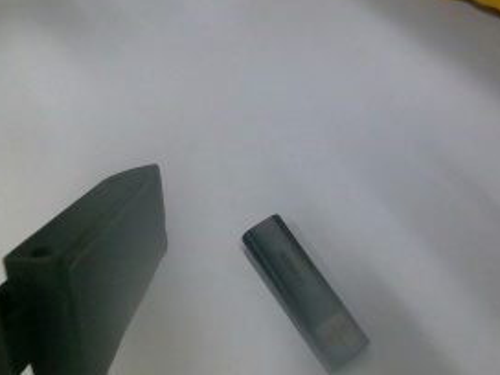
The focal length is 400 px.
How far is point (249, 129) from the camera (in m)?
0.208
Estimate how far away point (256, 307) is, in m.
0.153
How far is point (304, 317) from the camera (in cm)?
14.5
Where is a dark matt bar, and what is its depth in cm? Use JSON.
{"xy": [318, 313], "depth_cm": 14.5}
